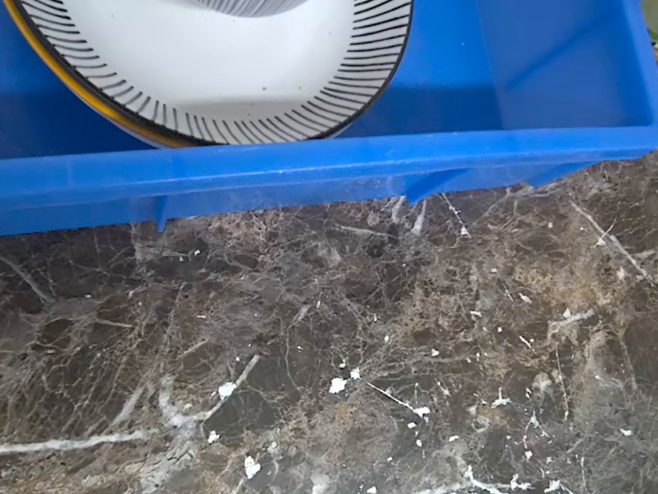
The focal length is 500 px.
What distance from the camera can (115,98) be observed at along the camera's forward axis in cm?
19.7

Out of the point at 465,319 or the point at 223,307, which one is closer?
the point at 223,307

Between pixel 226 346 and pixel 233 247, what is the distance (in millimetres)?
51

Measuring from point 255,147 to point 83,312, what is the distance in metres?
0.13

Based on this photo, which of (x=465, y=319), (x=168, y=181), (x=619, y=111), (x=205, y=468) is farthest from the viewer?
(x=465, y=319)

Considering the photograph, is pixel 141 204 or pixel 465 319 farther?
pixel 465 319

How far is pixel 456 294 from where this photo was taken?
0.33 m

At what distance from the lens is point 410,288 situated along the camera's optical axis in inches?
12.31

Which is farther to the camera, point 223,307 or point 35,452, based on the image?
point 223,307

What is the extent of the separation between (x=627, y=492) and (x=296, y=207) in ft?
0.94

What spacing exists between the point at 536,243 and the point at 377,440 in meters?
0.17

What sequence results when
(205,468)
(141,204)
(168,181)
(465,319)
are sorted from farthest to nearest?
(465,319), (205,468), (141,204), (168,181)

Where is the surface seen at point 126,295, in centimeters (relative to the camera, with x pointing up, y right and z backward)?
(-2.4, -10.4, -24.5)

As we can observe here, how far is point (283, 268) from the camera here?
0.28 m

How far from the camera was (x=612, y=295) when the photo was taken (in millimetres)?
378

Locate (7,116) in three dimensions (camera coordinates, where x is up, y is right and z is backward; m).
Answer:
(0.060, -0.159, -0.235)

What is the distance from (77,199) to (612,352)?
0.36 meters

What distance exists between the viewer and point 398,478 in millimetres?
284

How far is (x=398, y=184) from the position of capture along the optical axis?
0.929ft

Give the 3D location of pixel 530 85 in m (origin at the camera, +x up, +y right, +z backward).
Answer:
(0.095, 0.127, -0.340)

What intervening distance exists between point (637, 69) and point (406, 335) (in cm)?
17.9

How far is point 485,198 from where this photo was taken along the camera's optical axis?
1.150 ft

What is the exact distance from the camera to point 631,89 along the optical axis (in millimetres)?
283
